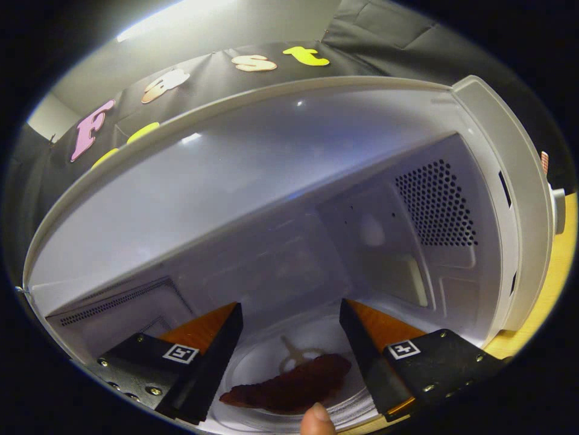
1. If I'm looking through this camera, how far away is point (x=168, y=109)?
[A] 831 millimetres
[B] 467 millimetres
[B]
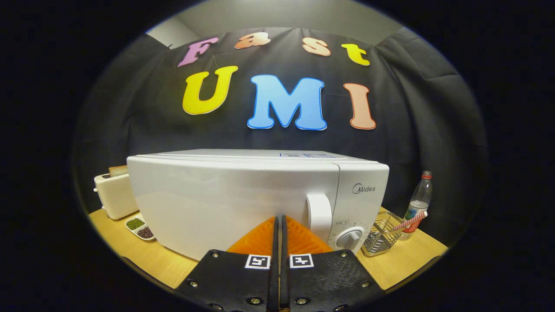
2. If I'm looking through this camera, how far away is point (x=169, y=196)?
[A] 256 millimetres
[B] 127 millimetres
[B]
